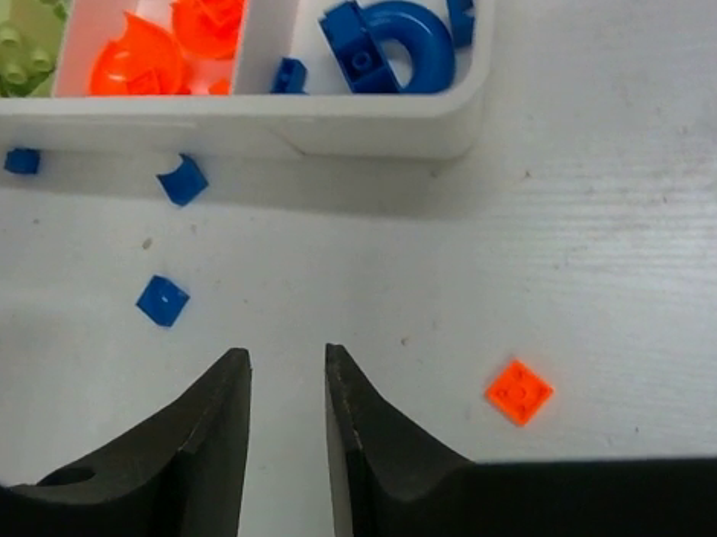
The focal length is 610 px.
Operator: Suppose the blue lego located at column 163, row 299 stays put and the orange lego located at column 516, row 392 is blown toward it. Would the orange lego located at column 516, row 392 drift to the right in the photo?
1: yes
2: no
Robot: 2
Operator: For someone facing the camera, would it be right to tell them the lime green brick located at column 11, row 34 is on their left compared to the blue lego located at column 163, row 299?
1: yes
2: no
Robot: 2
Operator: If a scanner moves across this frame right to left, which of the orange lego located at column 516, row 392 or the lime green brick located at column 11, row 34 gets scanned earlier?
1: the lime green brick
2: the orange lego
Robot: 2
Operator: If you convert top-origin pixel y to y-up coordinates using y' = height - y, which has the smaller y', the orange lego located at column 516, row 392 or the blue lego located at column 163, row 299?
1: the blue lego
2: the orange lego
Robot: 2
